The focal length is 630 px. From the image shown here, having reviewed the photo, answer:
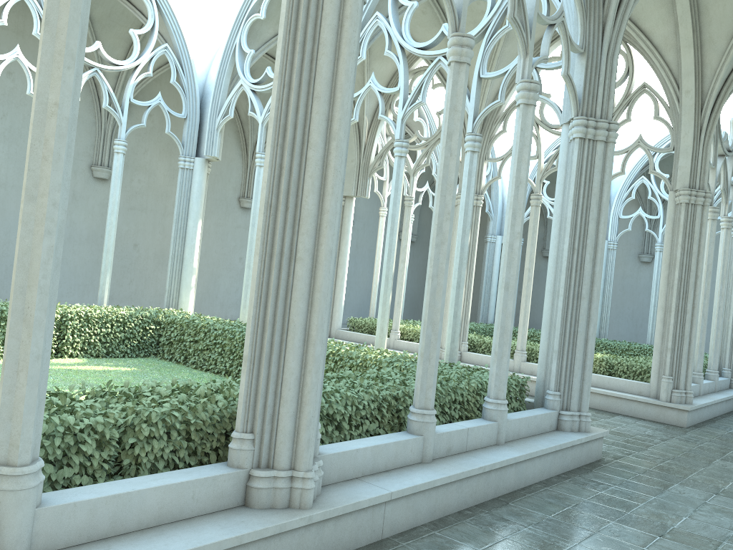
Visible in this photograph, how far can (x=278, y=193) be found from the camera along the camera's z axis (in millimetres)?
4065

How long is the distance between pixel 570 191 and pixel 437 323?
309 cm

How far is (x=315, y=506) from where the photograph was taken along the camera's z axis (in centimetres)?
409

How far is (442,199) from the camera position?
216 inches

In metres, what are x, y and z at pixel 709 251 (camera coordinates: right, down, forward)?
(6.74, -0.46, 12.46)

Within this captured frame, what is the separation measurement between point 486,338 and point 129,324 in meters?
7.48

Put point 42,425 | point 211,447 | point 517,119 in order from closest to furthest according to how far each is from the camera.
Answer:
1. point 42,425
2. point 211,447
3. point 517,119

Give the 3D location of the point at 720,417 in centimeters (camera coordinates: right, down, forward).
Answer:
(680, 274, 1220)

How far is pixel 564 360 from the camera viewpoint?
7.50m

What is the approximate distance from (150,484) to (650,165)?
11.0 meters

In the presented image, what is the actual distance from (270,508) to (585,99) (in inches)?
236

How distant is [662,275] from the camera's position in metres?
11.4

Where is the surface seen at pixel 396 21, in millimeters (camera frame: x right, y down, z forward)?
(465, -3972, 9936)

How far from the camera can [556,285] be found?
7693mm

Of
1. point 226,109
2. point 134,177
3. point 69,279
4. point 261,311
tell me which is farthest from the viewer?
point 134,177

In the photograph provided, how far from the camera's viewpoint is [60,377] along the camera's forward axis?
8.92 meters

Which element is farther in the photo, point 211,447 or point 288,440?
point 211,447

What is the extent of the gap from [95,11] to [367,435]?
515 inches

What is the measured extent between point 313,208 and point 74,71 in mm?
1578

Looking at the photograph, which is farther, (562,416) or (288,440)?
(562,416)

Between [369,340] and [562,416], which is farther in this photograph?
[369,340]

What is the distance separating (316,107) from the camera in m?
4.07

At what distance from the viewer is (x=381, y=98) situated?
9.98 metres
